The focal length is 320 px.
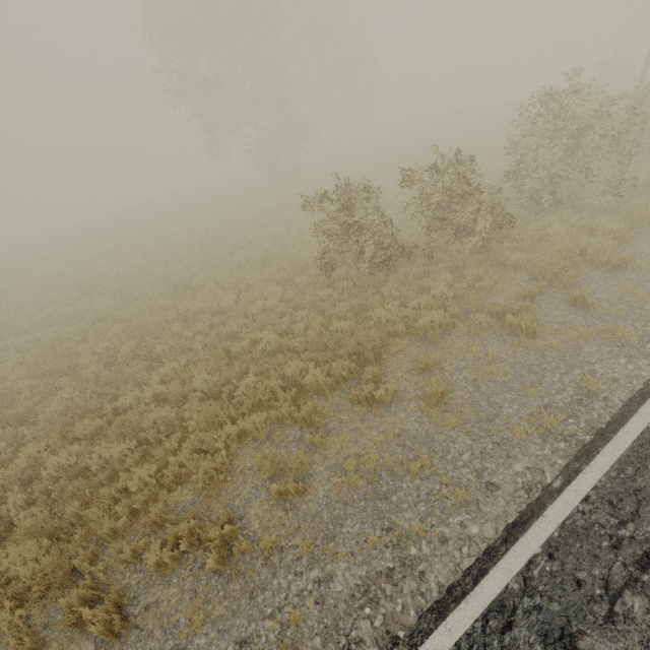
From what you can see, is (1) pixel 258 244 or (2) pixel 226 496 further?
(1) pixel 258 244

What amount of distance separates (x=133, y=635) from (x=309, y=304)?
22.6 ft

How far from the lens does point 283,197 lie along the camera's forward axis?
70.9 feet

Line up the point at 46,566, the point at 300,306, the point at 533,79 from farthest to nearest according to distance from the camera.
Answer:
the point at 533,79, the point at 300,306, the point at 46,566

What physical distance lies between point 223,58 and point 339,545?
31.6 m

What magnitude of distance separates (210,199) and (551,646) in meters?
30.5

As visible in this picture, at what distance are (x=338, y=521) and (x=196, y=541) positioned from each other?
1.99 metres

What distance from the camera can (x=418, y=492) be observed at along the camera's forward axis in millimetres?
4395

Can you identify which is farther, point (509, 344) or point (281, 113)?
point (281, 113)

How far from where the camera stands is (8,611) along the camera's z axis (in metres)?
3.94

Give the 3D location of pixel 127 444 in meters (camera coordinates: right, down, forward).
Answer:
(-3.66, 2.21, 6.02)

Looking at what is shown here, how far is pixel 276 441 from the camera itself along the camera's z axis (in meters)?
5.71

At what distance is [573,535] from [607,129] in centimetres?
1086

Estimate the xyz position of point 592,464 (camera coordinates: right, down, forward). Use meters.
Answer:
(3.30, 1.72, 4.00)

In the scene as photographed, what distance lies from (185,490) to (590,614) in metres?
5.35

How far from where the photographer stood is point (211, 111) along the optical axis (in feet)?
75.7

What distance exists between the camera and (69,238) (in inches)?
1185

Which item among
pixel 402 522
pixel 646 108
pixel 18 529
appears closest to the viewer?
pixel 402 522

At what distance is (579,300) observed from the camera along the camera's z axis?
6512mm

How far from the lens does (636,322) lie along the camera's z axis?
586cm

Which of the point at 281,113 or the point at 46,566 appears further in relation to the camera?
the point at 281,113
